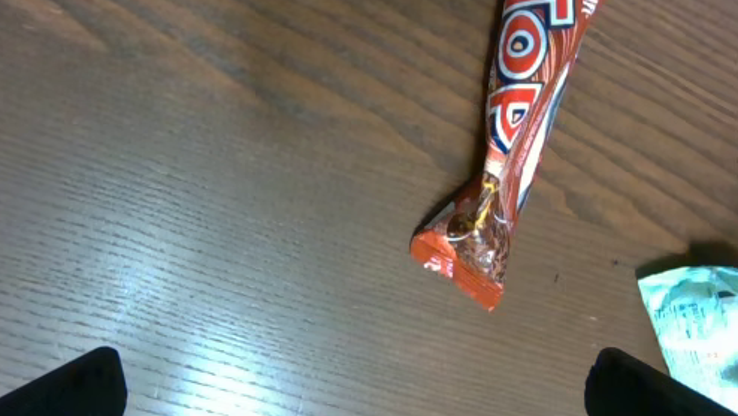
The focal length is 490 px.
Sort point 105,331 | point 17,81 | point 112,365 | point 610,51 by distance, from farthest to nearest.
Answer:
point 610,51 > point 105,331 > point 17,81 > point 112,365

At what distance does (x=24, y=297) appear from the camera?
0.735 ft

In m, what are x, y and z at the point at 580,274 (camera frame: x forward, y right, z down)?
(0.285, 0.123, 0.039)

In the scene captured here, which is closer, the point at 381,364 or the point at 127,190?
the point at 127,190

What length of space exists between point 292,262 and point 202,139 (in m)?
0.07

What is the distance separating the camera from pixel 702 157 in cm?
28.5

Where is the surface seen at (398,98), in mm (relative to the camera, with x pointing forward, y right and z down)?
(241, 14, -55)

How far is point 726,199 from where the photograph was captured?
295mm

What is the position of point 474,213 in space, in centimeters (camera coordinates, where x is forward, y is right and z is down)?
(23.0, 4.9, 0.2)

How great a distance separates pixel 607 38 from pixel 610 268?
0.426 feet

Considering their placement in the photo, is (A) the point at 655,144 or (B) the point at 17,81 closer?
(B) the point at 17,81

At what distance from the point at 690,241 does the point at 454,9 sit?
201mm

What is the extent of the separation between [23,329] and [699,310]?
0.35 metres

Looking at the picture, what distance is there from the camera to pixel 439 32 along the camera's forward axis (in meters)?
0.24

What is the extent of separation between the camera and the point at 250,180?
0.771ft

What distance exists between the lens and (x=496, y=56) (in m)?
0.23

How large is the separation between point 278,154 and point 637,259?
0.22m

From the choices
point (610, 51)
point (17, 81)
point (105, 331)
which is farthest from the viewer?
point (610, 51)

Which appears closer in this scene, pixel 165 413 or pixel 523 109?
pixel 523 109

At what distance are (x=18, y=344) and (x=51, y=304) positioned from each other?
0.086ft

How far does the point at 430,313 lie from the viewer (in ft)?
0.89

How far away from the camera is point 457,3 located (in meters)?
0.24

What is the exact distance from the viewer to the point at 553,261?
0.917ft
